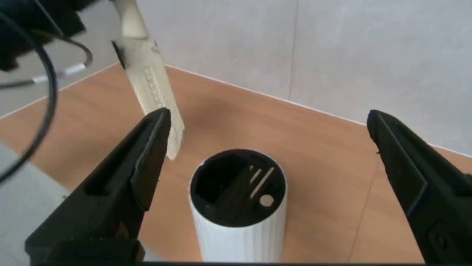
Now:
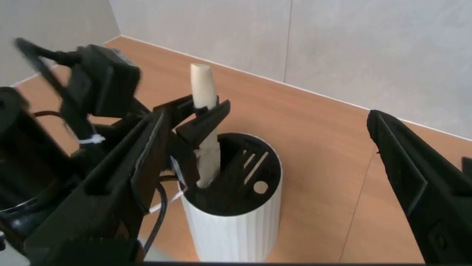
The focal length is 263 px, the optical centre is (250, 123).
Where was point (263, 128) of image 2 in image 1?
[268, 144]
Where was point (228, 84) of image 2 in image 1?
[234, 102]
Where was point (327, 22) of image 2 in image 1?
[330, 43]
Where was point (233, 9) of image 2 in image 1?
[240, 31]
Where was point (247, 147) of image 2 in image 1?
[254, 163]
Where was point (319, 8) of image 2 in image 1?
[322, 30]
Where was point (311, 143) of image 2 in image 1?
[315, 159]
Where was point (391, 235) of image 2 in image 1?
[395, 251]
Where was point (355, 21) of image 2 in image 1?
[356, 42]
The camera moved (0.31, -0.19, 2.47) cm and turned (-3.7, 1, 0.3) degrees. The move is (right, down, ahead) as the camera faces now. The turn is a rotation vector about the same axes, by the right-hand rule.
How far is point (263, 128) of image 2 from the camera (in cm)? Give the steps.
Match in image 1: (268, 144)
Lens distortion: small
Corrected for the turn = (268, 144) rotated by (3.7, -1, -0.3) degrees = (263, 127)
Shift in y = 127 - 128 = -1 px, too small to triangulate
Estimated depth: about 75.7 cm
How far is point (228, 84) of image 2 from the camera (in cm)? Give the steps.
Match in image 1: (234, 102)
Lens distortion: small
Corrected for the turn = (234, 102) rotated by (3.7, -1, -0.3) degrees = (229, 85)
Shift in x = 229 - 228 = 1 px, too small to triangulate
Estimated depth: about 89.4 cm
